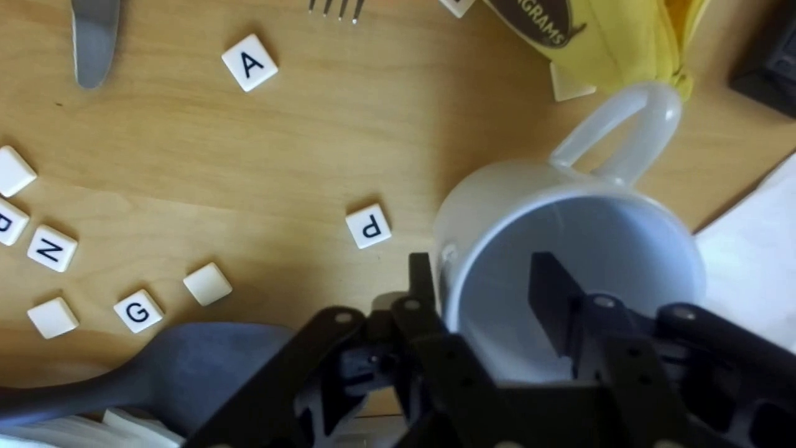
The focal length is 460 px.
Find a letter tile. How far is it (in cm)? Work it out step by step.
Position in the image: (369, 226)
Edge pixels: (351, 233), (386, 219)
Size in pixels = √((386 - 351)² + (233 - 219)²) = 38 px
Real size ≈ 2.0 cm
Depth = focal length · real size / size in pixels = 460 · 2.0 / 38 = 24.2 cm
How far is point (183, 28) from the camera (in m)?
0.21
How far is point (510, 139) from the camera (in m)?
0.22
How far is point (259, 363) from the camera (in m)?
0.22
